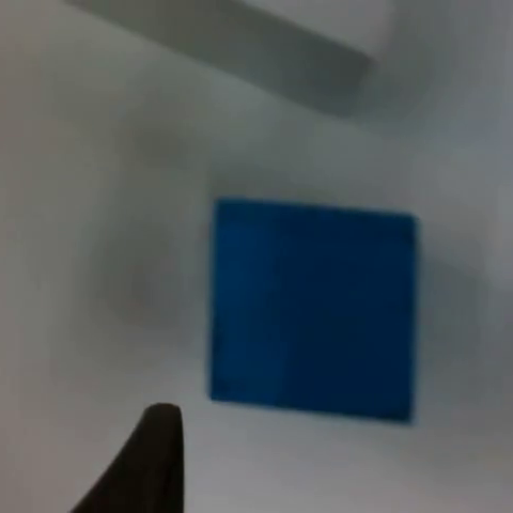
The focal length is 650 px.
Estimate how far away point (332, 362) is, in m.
0.16
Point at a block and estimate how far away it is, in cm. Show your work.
Location: (313, 310)
Opposite edges: (309, 411), (317, 206)
Size in pixels = sqrt((317 - 309)^2 + (411 - 206)^2) = 205 px
True size ≈ 5.1 cm
Distance = focal length * true size / size in pixels = 650 * 5.1 / 205 = 16.2 cm
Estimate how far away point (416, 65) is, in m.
0.21
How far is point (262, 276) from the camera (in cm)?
16.5
